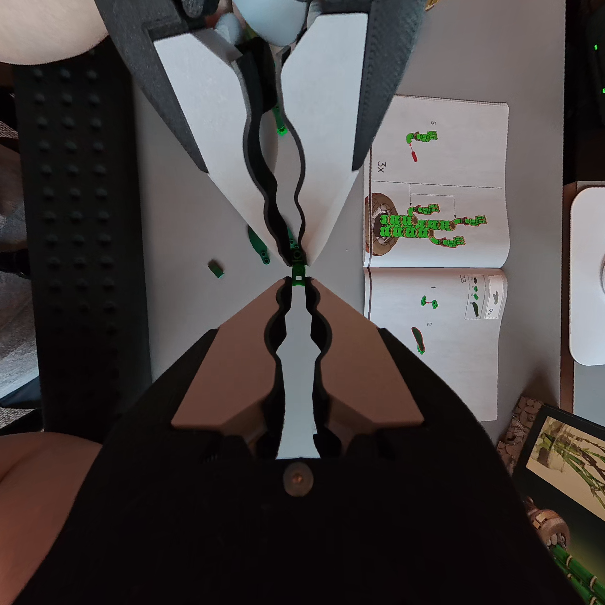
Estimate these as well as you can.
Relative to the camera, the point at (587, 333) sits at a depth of 33 cm.
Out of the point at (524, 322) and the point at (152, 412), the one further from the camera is the point at (524, 322).
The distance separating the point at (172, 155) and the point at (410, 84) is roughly 28 cm.
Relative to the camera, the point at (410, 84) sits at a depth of 29 cm.
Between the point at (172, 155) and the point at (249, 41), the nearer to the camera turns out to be the point at (249, 41).
